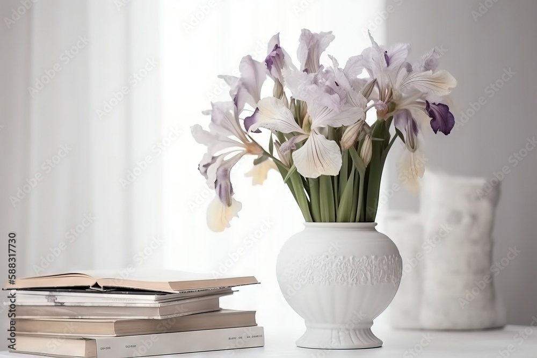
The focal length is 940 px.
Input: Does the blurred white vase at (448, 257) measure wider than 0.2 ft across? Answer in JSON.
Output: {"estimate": true}
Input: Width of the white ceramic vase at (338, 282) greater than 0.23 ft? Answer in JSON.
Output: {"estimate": true}
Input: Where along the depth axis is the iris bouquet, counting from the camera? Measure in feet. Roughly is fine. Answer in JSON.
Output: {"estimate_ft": 4}
